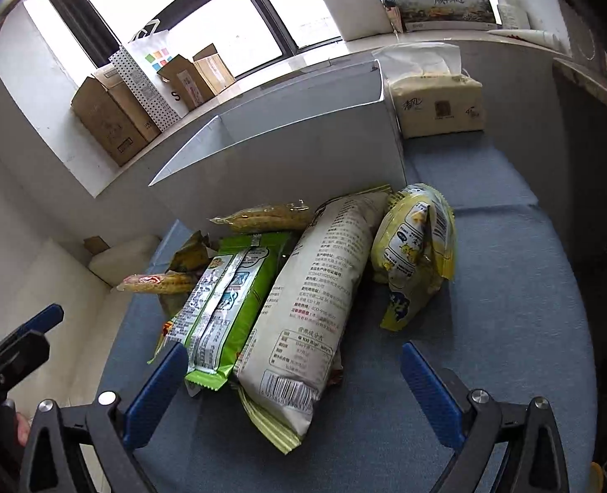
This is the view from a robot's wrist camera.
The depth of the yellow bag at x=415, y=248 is 0.140 m.
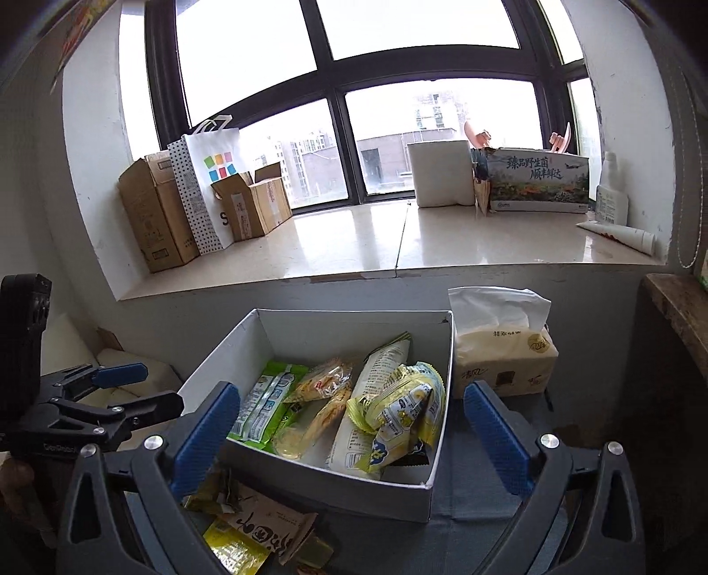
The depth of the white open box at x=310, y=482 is 0.196 m.
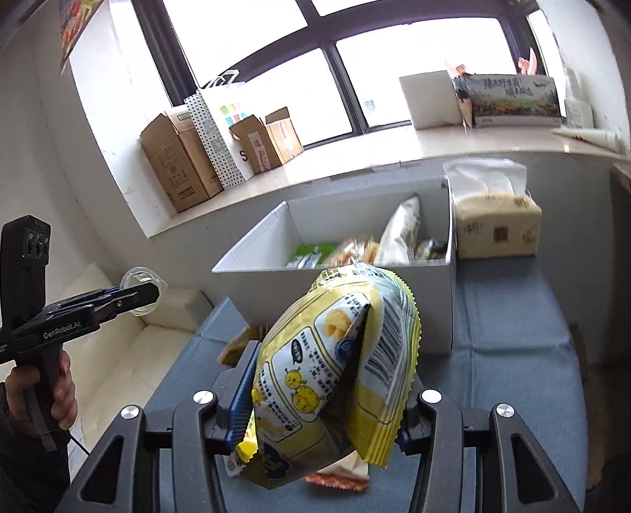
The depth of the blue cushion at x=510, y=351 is 0.200 m.
